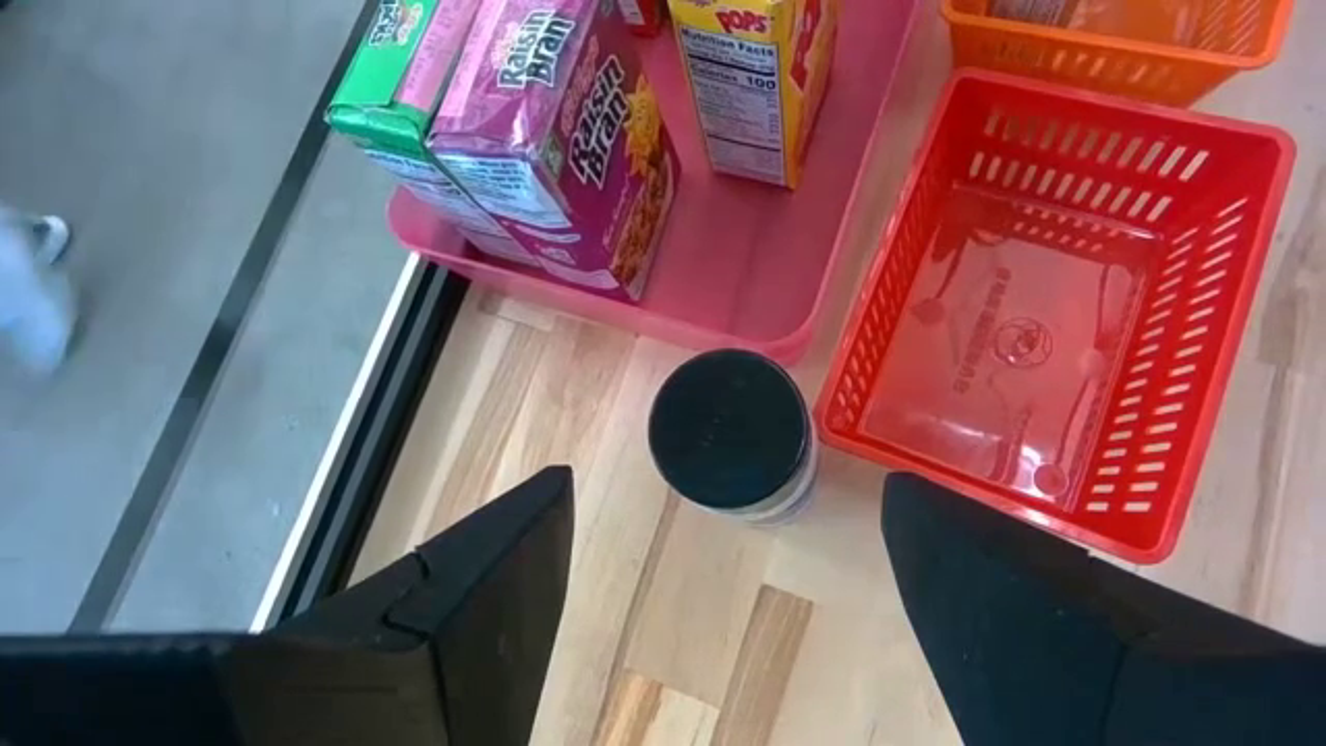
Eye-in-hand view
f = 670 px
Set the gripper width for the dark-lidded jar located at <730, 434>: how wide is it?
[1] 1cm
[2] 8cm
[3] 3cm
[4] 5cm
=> 4
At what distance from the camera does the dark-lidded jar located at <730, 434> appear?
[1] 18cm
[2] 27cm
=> 1
